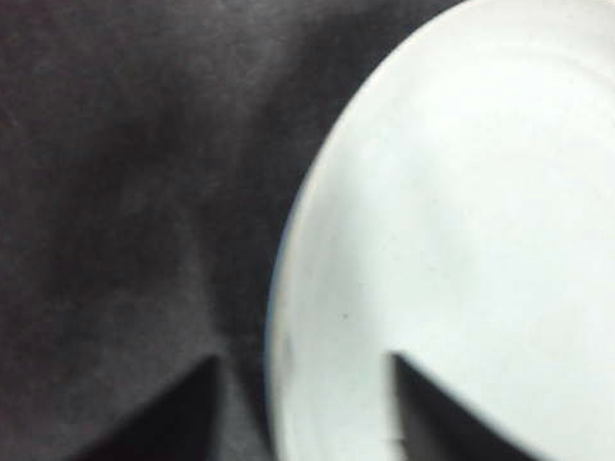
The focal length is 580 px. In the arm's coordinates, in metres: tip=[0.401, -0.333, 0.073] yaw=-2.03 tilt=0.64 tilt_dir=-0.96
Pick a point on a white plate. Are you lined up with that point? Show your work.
White plate: at (496, 220)
Where the gripper would land if lowered straight down: (278, 365)
Error right in the picture ≈ 0.079 m
Error up in the picture ≈ 0.045 m
Picture right, in the arm's axes = (cos(yaw), sin(yaw)) = (cos(-2.03), sin(-2.03)) = (-0.443, -0.896)
Picture up, in the arm's axes = (-sin(yaw), cos(yaw)) = (0.896, -0.443)
Move = error right · picture right + error up · picture up = 0.079 · (-0.443, -0.896) + 0.045 · (0.896, -0.443) = (0.005, -0.091) m
New position = tip + move = (0.401, -0.333) + (0.005, -0.091) = (0.406, -0.424) m
Length of the move = √(0.005² + (-0.091)²) = 0.091 m
Lined up (within 0.02 m)? 0.091 ≥ 0.02, so no
